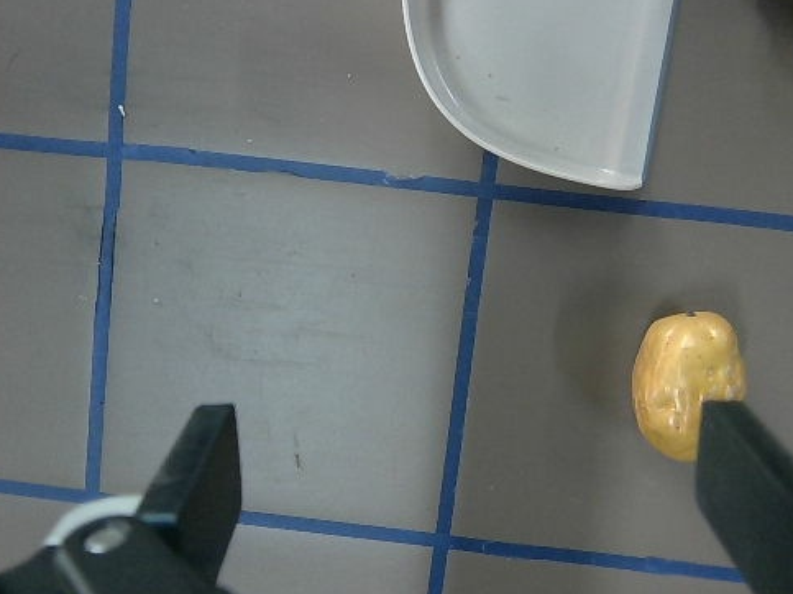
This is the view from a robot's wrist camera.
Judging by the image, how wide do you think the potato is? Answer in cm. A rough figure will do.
6
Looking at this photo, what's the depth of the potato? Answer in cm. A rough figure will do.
44
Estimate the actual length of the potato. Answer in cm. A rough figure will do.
9
